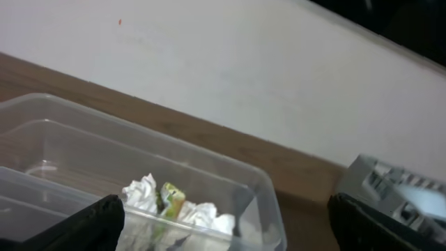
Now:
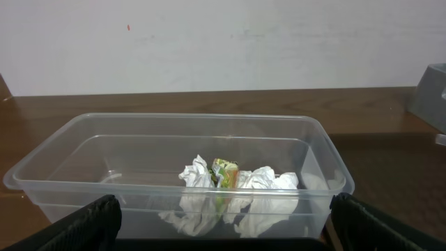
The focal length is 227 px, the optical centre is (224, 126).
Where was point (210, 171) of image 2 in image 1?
[156, 194]
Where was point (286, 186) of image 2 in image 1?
[223, 228]
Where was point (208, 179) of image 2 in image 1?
[154, 202]
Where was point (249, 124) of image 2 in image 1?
[208, 159]
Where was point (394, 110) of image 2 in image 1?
[327, 182]
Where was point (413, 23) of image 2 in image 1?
[357, 116]
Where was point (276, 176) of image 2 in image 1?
[217, 215]
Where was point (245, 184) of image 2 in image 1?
[188, 217]
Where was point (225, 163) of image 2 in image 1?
[174, 190]
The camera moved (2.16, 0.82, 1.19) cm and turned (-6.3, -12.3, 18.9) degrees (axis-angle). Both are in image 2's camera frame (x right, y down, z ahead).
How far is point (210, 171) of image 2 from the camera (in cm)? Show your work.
In image 1: (156, 194)
Lens distortion: small
Corrected for the turn = (156, 194) rotated by (6.3, 12.3, -18.9) degrees = (227, 176)
Parallax in x = 227 - 210 = 17 px
Pixels from centre = 227 - 224 = 3 px
Depth = (focal length * move right - pixels from centre * move ahead) / parallax = (227 * 2.16 - 3 * 1.19) / 17 = (490.32 - 3.57) / 17 = 486.75 / 17 = 28.6 cm
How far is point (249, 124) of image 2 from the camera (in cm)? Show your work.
In image 1: (208, 159)
Lens distortion: small
Corrected for the turn = (208, 159) rotated by (6.3, 12.3, -18.9) degrees = (264, 130)
Parallax in x = 264 - 249 = 15 px
Pixels from centre = 264 - 224 = 40 px
Depth = (focal length * move right - pixels from centre * move ahead) / parallax = (227 * 2.16 - 40 * 1.19) / 15 = (490.32 - 47.6) / 15 = 442.72 / 15 = 29.5 cm
